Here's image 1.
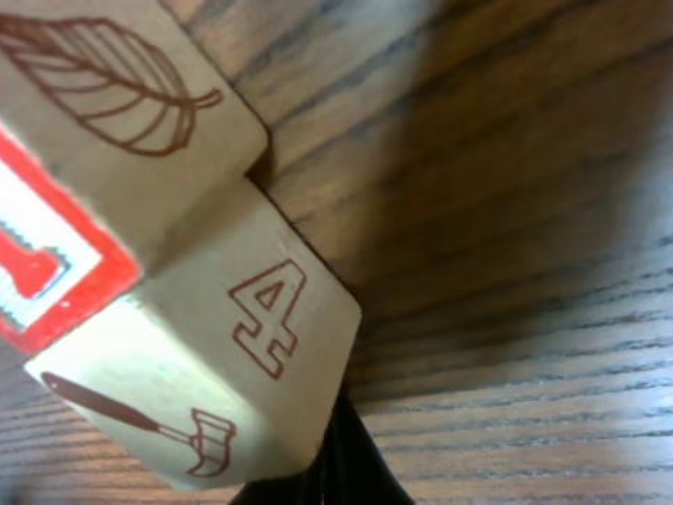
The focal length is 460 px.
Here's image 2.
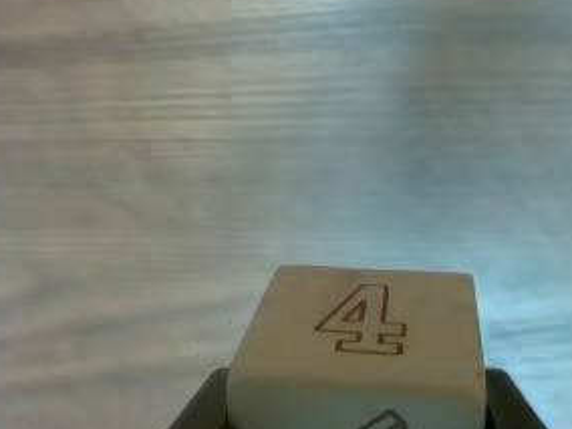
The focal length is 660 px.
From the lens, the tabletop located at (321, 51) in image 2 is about 0.20 meters away.
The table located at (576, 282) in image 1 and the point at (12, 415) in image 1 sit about 0.17 meters from each other.
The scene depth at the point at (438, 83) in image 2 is 0.19 meters.
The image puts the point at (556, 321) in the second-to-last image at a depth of 0.07 meters.
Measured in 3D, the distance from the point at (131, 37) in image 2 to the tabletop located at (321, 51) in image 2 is 0.06 meters.
